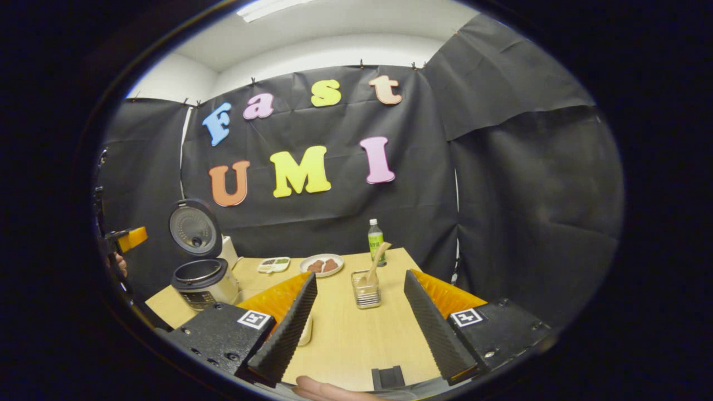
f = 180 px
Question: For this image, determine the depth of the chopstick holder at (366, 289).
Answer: 42.4cm

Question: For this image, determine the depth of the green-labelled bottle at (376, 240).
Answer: 70.4cm

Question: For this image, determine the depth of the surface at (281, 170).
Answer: 99.9cm

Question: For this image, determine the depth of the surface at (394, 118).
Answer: 96.2cm

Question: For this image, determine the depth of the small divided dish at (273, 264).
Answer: 76.1cm

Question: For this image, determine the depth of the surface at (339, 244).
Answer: 104.4cm

